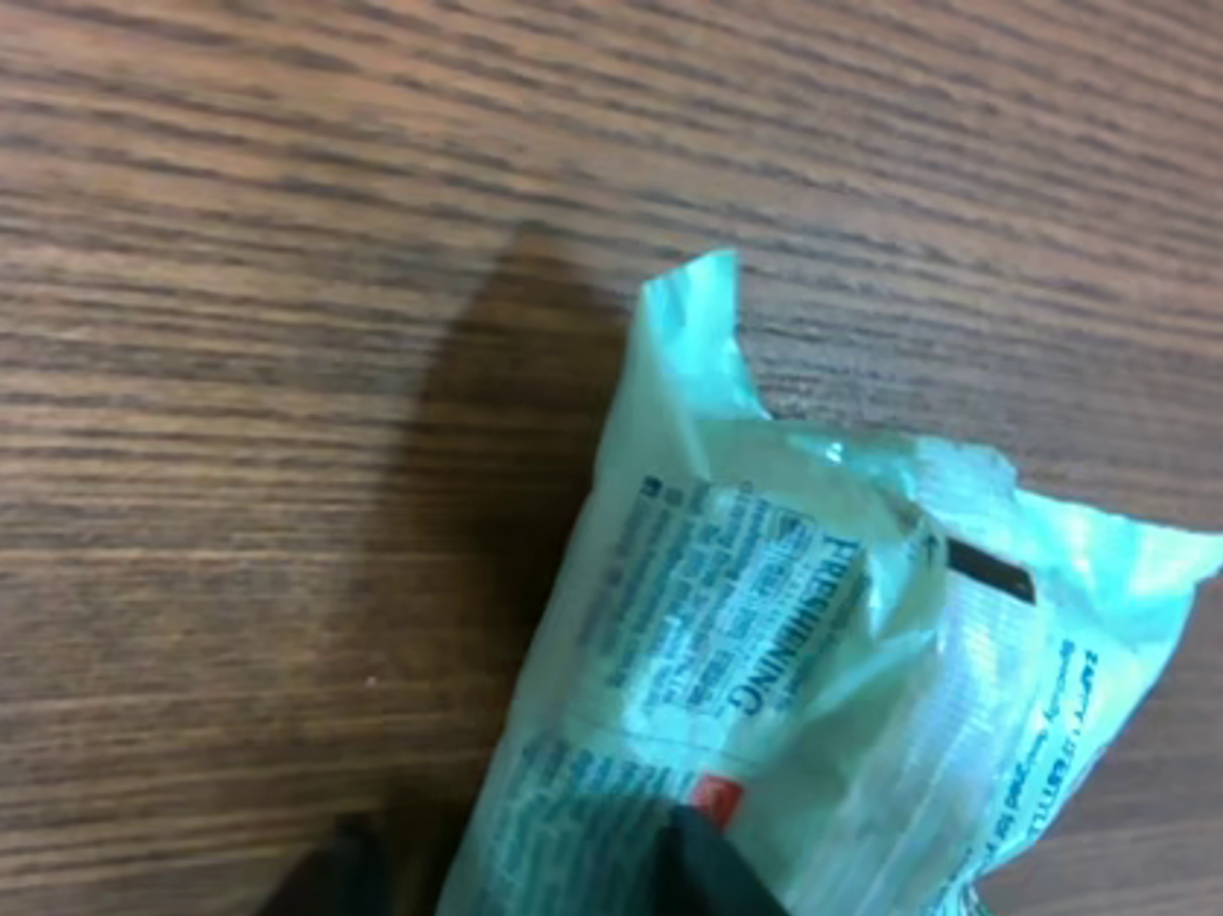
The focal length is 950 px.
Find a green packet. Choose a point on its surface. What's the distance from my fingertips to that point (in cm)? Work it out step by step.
Where the fingertips would meet: pixel (516, 862), depth ≈ 9.5 cm
Green packet: pixel (856, 637), depth ≈ 8.5 cm
Forward = object depth − fingertip depth = 8.5 − 9.5 = -1.0 cm
Right of the fingertips ≈ 3.0 cm
Down from the fingertips ≈ -2.4 cm
Distance = √(forward² + right² + down²) = √((-1.0)² + 3.0² + (-2.4)²) = 4.0 cm
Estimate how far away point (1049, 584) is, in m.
0.09
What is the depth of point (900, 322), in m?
0.12
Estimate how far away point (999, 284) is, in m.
0.13
